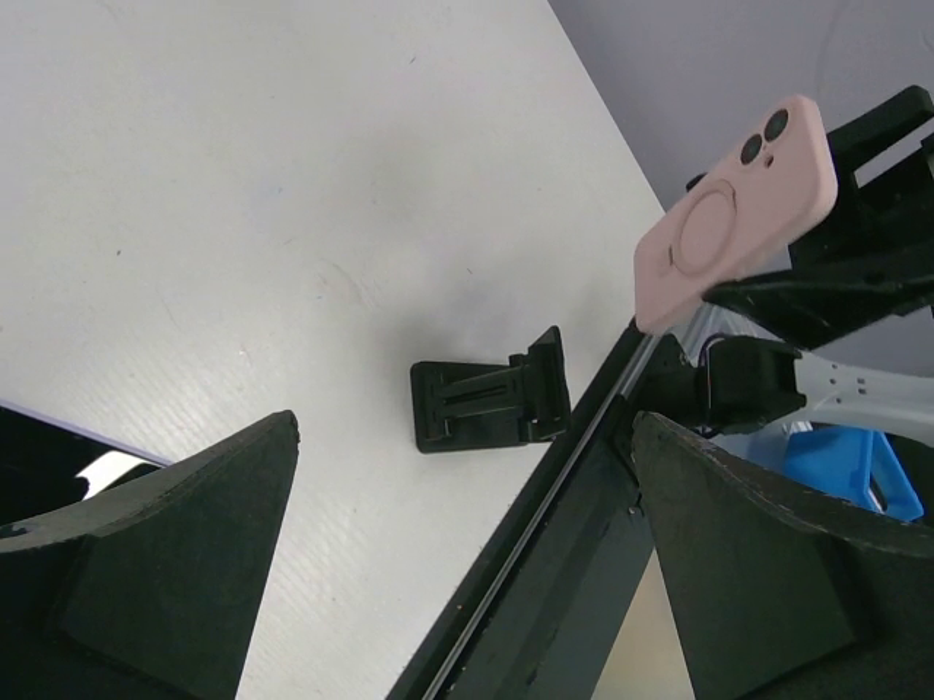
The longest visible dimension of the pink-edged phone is 5.7 in.
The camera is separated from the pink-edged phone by 11.3 in.
